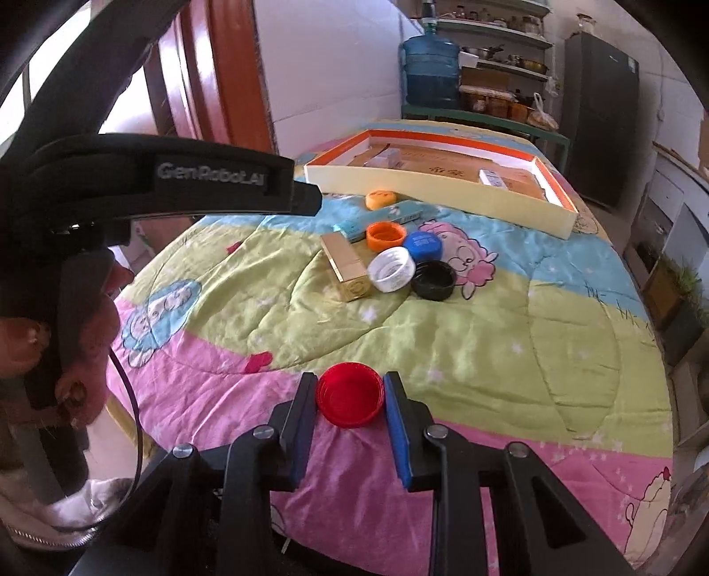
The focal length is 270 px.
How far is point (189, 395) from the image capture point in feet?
0.43

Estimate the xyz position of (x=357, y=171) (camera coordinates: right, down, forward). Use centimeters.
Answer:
(0.6, -14.3, 25.7)

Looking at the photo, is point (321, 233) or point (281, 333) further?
point (321, 233)

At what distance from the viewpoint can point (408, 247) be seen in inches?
7.51

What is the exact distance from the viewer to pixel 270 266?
205 mm

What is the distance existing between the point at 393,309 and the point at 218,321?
0.12m

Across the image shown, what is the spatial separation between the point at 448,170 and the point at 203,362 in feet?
1.18

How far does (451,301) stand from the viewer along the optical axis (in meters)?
0.17

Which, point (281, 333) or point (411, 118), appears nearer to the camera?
point (281, 333)

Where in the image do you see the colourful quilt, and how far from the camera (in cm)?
(488, 346), 14.0 cm

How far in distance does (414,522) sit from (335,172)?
300 mm

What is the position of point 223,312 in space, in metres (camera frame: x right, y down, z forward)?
(-0.090, 0.002, 0.177)

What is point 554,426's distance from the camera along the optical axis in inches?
4.00

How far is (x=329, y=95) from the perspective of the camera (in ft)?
1.55

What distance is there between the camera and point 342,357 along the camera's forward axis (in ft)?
0.48

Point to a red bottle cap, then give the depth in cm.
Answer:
(350, 399), 11.9 cm

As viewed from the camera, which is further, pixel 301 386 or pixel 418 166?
pixel 418 166

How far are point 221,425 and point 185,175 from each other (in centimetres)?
11.8

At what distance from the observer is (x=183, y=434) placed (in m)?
0.12
